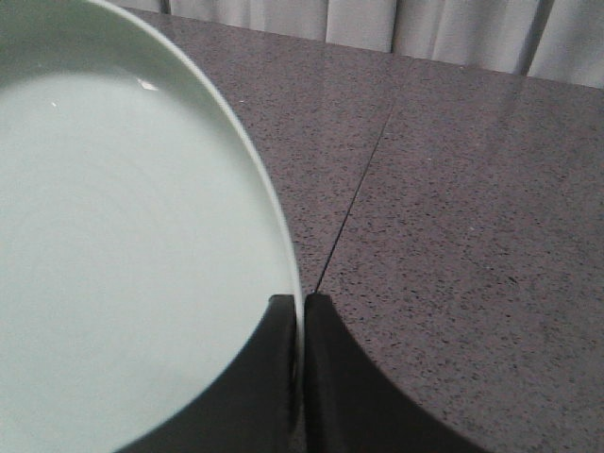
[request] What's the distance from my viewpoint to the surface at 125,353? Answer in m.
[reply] 0.146 meters.
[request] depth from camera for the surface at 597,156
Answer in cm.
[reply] 45.6 centimeters.
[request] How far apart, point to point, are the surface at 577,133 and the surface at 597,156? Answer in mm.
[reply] 42 millimeters.
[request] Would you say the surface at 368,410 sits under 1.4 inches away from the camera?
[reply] Nope.
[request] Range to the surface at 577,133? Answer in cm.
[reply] 48.7 centimeters.
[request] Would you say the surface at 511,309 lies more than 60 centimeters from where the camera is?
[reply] Nope.
